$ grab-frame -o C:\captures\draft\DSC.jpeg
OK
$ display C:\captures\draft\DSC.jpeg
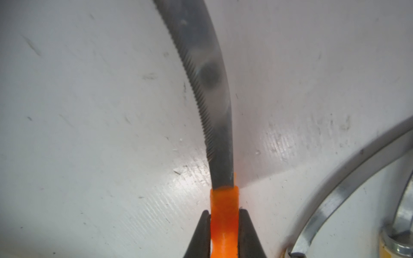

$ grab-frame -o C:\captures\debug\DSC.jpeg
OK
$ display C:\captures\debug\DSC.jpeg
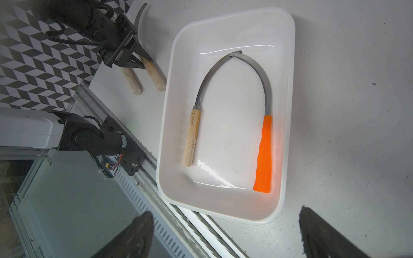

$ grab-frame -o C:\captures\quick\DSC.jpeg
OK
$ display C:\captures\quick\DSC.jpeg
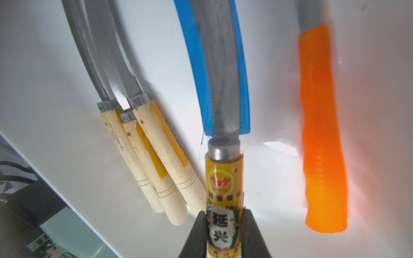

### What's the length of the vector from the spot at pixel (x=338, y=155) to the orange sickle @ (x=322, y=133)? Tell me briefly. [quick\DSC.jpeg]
About 19 millimetres, straight-line.

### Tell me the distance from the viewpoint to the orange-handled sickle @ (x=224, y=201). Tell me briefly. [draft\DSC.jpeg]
78 millimetres.

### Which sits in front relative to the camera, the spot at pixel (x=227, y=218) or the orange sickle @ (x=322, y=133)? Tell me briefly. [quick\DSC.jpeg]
The spot at pixel (x=227, y=218), it seems.

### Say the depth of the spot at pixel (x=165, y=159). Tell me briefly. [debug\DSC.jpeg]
Maybe 302 millimetres.

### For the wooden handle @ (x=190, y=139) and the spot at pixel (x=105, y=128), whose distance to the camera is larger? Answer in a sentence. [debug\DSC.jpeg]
The spot at pixel (x=105, y=128) is deeper.

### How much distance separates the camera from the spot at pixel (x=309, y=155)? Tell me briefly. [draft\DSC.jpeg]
Roughly 91 millimetres from the viewpoint.

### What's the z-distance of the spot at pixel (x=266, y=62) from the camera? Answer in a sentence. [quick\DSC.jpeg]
That's 91 millimetres.

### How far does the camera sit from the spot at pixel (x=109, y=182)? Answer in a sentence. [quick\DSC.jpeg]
It's 147 millimetres away.

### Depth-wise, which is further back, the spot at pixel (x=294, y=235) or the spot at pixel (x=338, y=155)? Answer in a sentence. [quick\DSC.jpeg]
The spot at pixel (x=294, y=235) is further away.

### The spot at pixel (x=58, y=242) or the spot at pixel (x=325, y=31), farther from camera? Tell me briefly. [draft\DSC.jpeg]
Looks like the spot at pixel (x=58, y=242).

